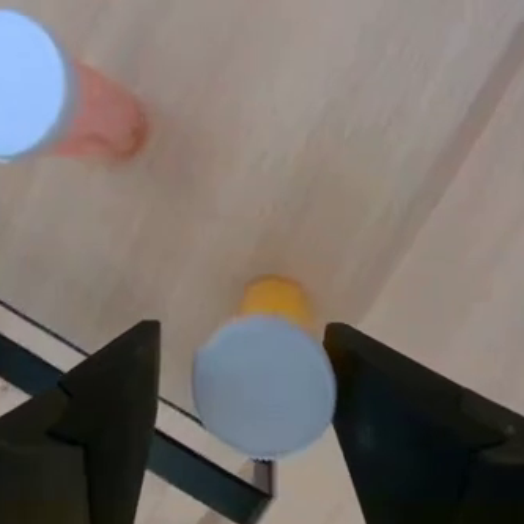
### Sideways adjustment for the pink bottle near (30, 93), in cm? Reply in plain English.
4.0 centimetres to the left.

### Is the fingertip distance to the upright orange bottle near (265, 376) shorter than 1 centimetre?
No

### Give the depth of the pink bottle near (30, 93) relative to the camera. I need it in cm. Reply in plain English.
Around 9.1 centimetres.

